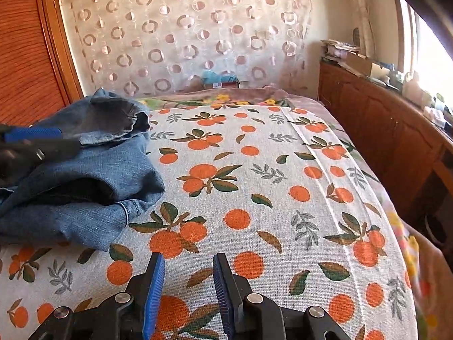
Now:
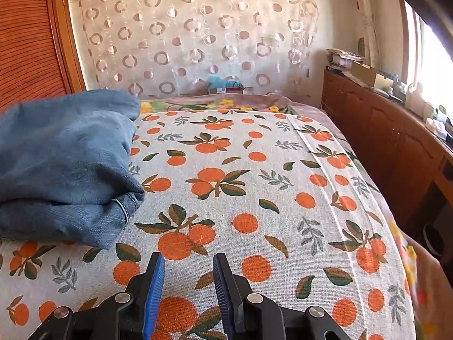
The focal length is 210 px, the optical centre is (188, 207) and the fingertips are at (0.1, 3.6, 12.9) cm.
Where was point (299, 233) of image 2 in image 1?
[293, 228]
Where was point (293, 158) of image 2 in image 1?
[286, 151]
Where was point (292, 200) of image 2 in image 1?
[286, 193]
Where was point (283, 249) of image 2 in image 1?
[277, 245]
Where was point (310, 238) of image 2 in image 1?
[304, 232]
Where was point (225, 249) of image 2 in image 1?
[217, 246]
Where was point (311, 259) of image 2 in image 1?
[305, 254]
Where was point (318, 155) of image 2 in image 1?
[312, 147]
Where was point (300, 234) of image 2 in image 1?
[294, 228]
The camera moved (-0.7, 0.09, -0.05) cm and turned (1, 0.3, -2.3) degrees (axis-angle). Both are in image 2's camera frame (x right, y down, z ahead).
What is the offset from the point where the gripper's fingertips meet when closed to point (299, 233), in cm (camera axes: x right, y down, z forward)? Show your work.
In image 1: (293, 228)
Lens distortion: too large to triangulate
Estimated depth: about 12.8 cm
Right of the camera: about 7.7 cm
Down from the camera: about 1.8 cm
Offset = (right, down, depth) - fingertips = (7.7, 1.8, 12.8) - (0.1, 3.6, 12.9) = (7.6, -1.8, -0.1) cm
Between the fingers? no
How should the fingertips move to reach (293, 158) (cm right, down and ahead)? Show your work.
In image 1: (286, 151)
Lens distortion: too large to triangulate
Estimated depth: about 18.9 cm
Right of the camera: about 10.7 cm
Down from the camera: about -5.0 cm
Offset = (right, down, depth) - fingertips = (10.7, -5.0, 18.9) - (0.1, 3.6, 12.9) = (10.6, -8.6, 6.0) cm
Between the fingers? no
